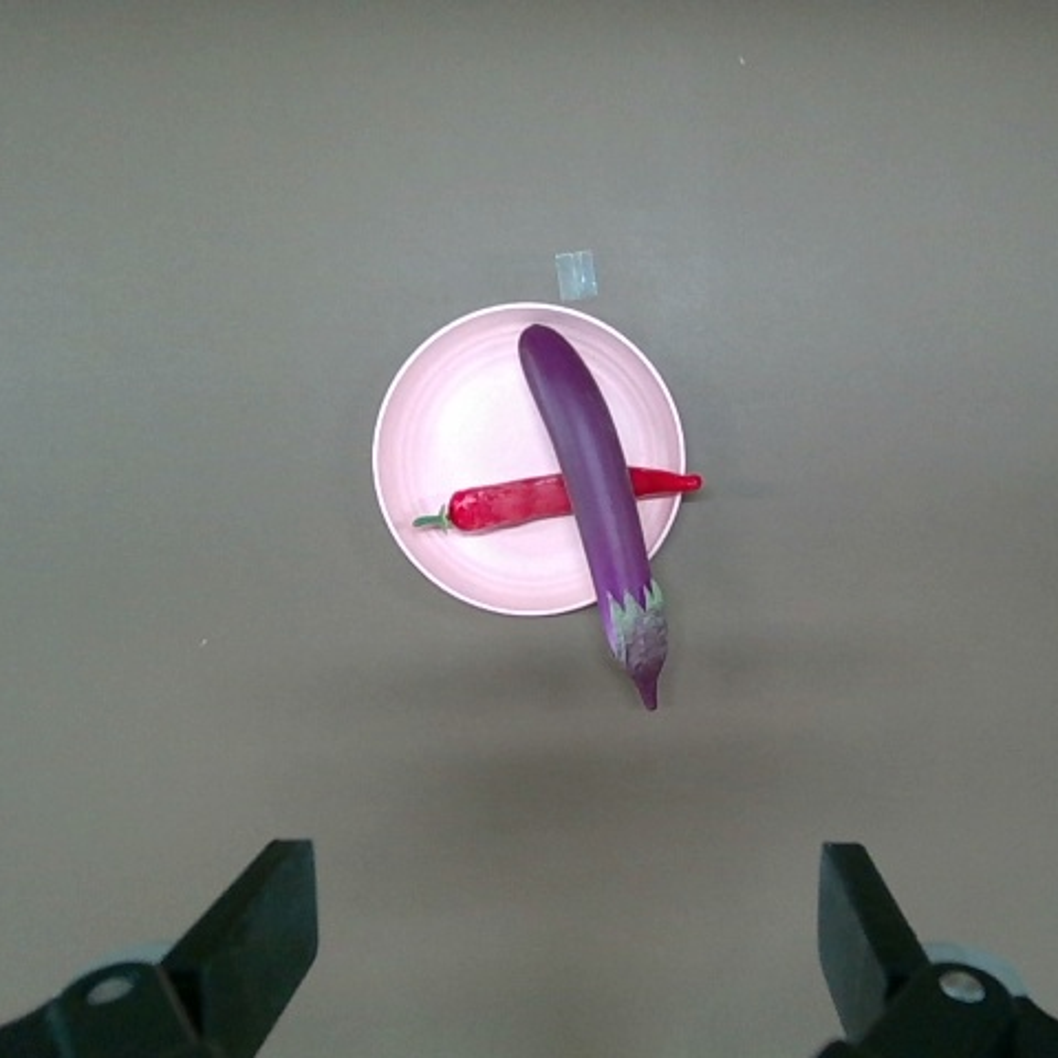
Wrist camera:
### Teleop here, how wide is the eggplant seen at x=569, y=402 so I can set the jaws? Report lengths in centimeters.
Approximately 3.7 centimeters.

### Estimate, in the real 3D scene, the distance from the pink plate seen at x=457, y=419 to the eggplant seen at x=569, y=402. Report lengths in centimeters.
Estimated: 9.0 centimeters.

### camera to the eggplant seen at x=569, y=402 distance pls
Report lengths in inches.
Somewhere near 20.0 inches.

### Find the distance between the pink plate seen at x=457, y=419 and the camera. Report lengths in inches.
Approximately 21.9 inches.

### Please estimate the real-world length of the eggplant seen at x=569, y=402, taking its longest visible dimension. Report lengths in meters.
Looks like 0.228 meters.

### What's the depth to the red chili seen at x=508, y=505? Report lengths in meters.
It's 0.548 meters away.

